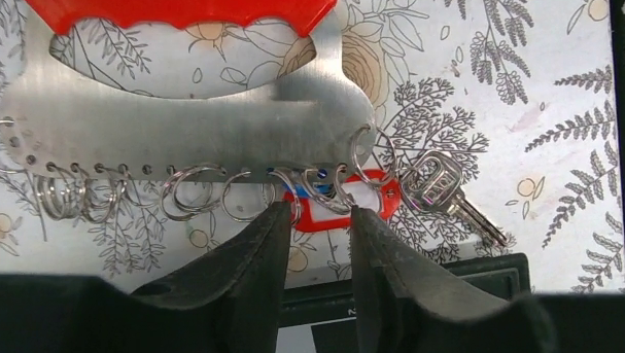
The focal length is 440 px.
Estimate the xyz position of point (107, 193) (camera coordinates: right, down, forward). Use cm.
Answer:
(-8.8, 0.7, 19.1)

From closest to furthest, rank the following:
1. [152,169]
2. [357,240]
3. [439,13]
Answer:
[357,240] < [439,13] < [152,169]

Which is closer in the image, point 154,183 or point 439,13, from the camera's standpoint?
point 439,13

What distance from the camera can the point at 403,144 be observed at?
0.586 feet

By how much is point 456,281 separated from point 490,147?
10.6 cm

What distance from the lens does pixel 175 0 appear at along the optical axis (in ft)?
0.541

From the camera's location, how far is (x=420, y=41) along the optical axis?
16.8 centimetres

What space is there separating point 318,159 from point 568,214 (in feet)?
0.352

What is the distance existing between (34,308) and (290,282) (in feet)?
0.548

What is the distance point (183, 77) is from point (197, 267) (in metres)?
0.106

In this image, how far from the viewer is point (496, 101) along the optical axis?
17.2 cm

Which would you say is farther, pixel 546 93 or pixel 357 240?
pixel 546 93

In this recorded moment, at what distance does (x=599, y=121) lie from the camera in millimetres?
172

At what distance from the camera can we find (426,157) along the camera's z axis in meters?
0.179

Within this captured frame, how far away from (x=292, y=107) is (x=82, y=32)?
88 mm

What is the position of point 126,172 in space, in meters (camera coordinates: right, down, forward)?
(-0.078, -0.002, 0.187)

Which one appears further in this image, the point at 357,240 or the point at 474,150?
the point at 474,150

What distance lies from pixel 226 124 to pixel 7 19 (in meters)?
0.096

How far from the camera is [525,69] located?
0.169 m

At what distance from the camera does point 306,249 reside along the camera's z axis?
0.631 ft

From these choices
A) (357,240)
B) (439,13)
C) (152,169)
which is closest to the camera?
(357,240)

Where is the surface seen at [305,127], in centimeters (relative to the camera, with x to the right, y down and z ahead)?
(-0.3, -2.0, 17.7)

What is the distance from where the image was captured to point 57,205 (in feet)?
0.634
